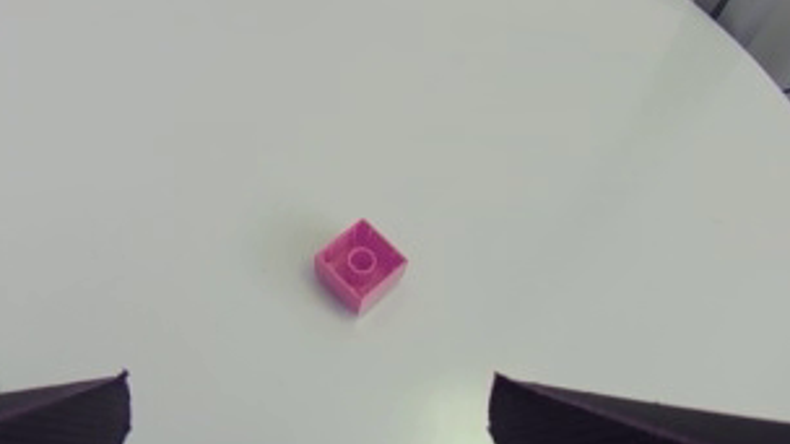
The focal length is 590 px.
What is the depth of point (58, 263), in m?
0.297
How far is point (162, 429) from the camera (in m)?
0.259
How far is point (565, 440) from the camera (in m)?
0.078
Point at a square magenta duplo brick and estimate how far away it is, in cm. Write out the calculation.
Location: (359, 260)
Edge pixels: (331, 292), (385, 239)
Span in the image = √((385 - 331)² + (292 - 239)²) = 76 px
Physical span ≈ 3.6 cm
Distance = focal length · physical span / span in the image = 590 · 3.6 / 76 = 27.9 cm
